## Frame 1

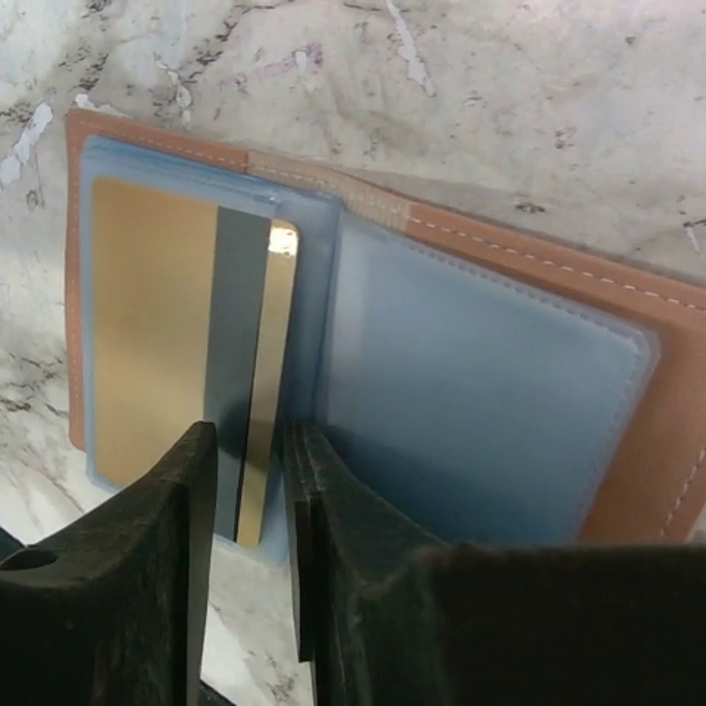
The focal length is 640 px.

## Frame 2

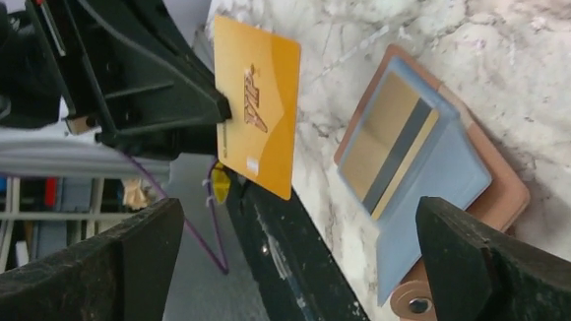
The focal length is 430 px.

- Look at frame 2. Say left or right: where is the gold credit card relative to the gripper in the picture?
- Right
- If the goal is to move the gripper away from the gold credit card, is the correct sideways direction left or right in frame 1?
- Right
